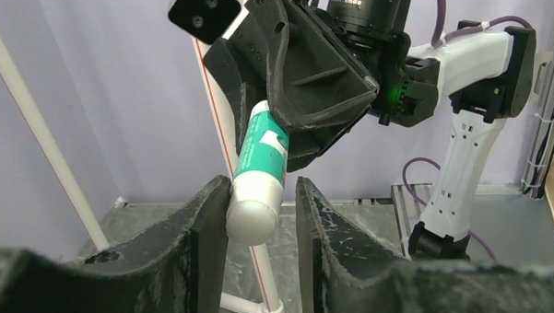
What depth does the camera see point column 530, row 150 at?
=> 836 millimeters
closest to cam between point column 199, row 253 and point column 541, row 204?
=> point column 199, row 253
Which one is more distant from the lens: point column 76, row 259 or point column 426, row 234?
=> point column 76, row 259
